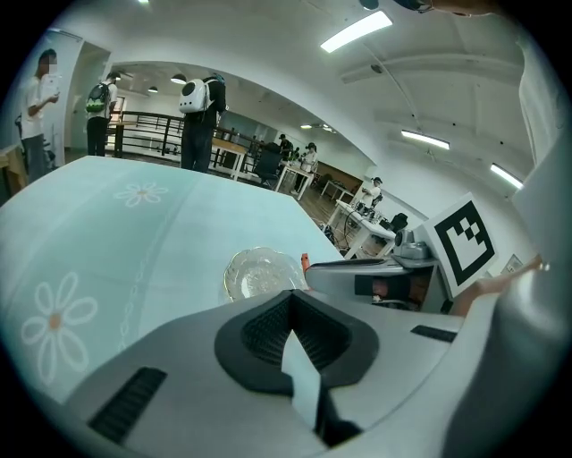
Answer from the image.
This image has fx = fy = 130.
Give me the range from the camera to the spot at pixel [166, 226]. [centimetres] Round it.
Around 24 centimetres.

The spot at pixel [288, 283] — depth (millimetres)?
Around 253 millimetres.

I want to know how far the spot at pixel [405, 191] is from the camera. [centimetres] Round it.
Around 321 centimetres.

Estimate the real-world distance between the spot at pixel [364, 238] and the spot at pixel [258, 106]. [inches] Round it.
Around 242 inches.

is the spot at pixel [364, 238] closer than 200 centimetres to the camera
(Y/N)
Y.

